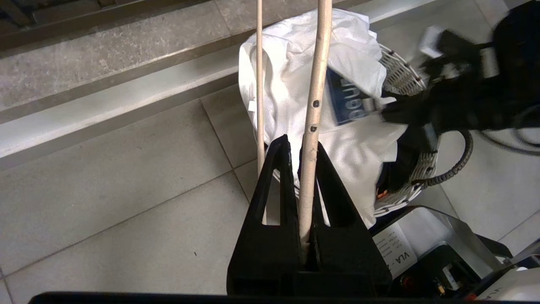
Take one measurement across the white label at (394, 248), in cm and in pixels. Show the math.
Physical size ≈ 10.0 cm
Opposite edges: (384, 229), (405, 269)
Size in pixels = sqrt((405 - 384)^2 + (269 - 229)^2) = 45 px
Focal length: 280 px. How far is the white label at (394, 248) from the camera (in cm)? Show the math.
Distance from the camera = focal length * physical size / size in pixels = 280 * 10.0 / 45 = 62.2 cm
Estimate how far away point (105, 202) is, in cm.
74.2
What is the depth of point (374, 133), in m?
0.481
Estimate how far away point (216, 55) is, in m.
0.660
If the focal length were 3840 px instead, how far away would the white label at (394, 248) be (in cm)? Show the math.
Distance from the camera = focal length * physical size / size in pixels = 3840 * 10.0 / 45 = 853.3 cm
